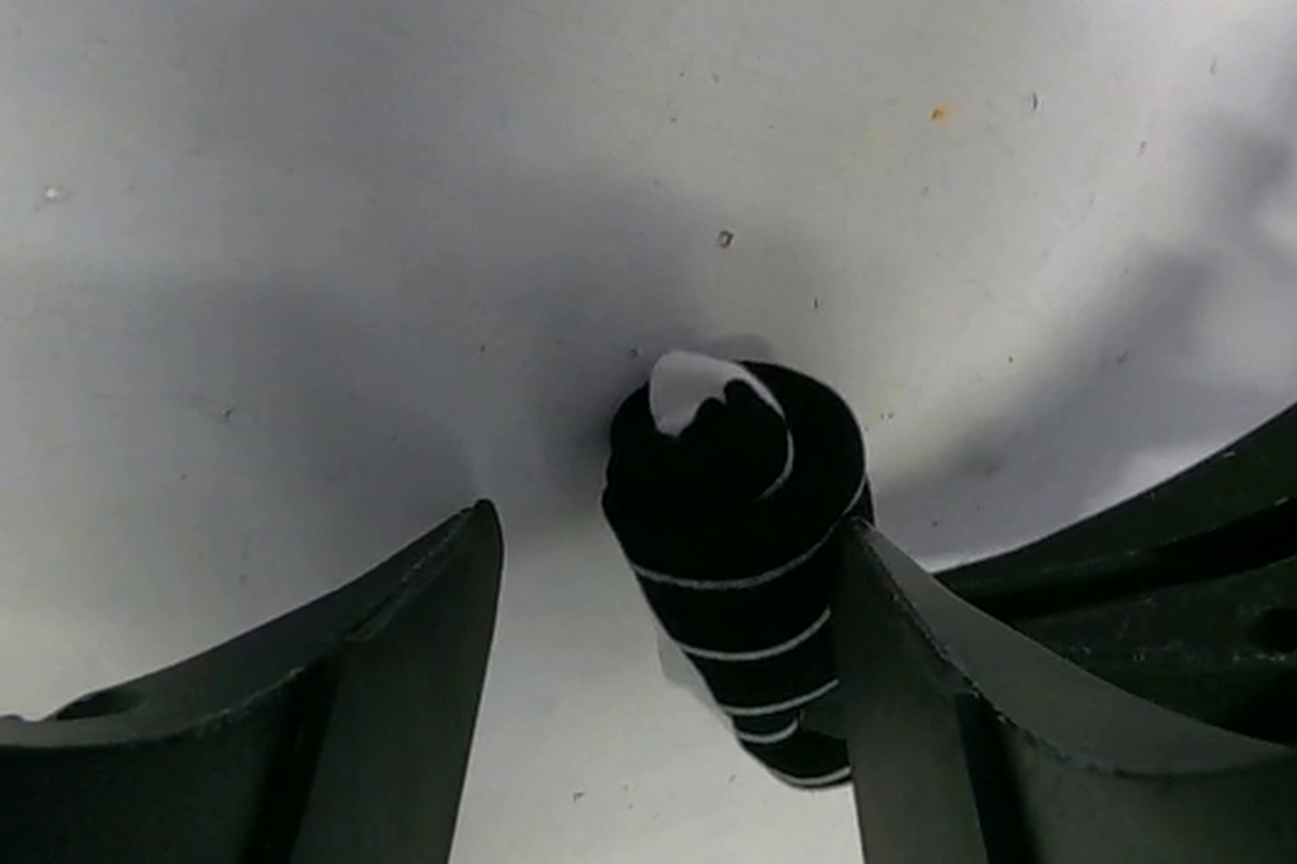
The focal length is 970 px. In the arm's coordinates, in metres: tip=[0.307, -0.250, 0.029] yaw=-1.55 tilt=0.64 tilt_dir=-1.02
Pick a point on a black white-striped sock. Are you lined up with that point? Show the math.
Black white-striped sock: at (734, 476)
Going straight down, the gripper lands at: (660, 532)
Error right in the image ≈ 0.012 m
Error up in the image ≈ 0.006 m
Image right, in the arm's axes = (cos(yaw), sin(yaw)) = (cos(-1.55), sin(-1.55)) = (0.021, -1.000)
Image up, in the arm's axes = (-sin(yaw), cos(yaw)) = (1.000, 0.021)
Move = error right × image right + error up × image up = 0.012 × (0.021, -1.000) + 0.006 × (1.000, 0.021) = (0.006, -0.012) m
Goal = tip + move = (0.307, -0.250) + (0.006, -0.012) = (0.313, -0.262) m
Distance to move = √(0.006² + (-0.012)²) = 0.013 m
Lined up (within 0.02 m)? 0.013 < 0.02, so yes
